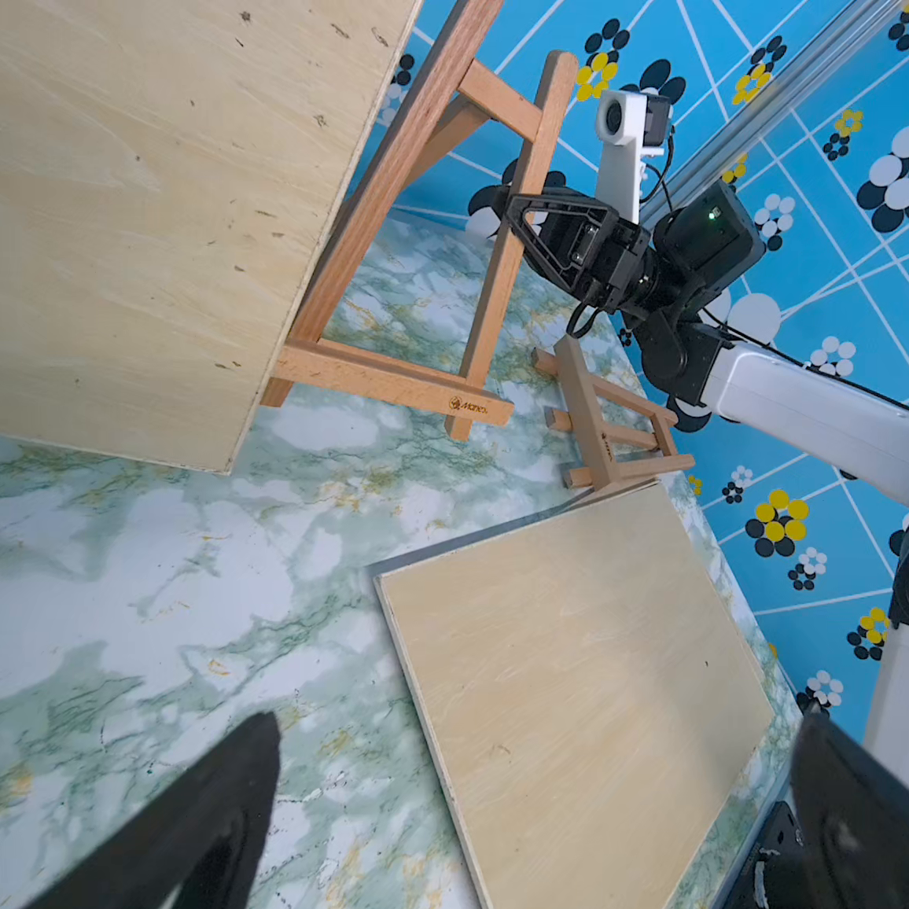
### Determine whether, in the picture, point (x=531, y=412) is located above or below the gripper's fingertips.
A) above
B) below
A

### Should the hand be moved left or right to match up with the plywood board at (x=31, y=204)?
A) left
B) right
A

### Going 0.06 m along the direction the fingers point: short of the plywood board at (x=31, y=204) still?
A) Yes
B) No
A

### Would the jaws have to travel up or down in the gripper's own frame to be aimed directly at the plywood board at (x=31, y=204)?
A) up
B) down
A

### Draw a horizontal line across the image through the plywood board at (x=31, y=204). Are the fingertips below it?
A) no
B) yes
B

